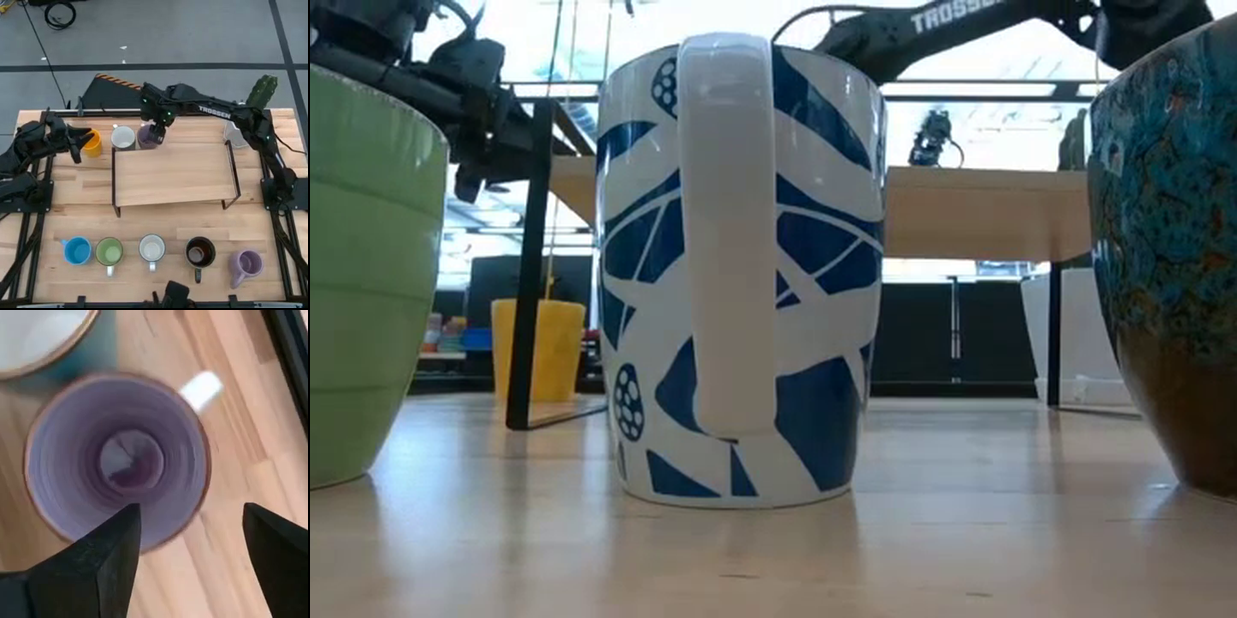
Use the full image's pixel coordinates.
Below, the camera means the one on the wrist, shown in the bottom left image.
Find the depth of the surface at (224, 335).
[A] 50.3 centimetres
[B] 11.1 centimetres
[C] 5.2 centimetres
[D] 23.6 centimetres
D
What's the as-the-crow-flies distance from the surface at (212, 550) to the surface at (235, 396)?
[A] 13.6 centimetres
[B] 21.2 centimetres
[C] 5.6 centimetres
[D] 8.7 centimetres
A
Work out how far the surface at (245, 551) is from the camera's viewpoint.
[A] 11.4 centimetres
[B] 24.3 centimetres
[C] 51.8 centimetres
B
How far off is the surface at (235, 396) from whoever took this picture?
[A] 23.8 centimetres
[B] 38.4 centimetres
A
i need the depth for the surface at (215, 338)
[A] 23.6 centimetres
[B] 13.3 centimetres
A
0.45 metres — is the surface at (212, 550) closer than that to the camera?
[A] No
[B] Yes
B
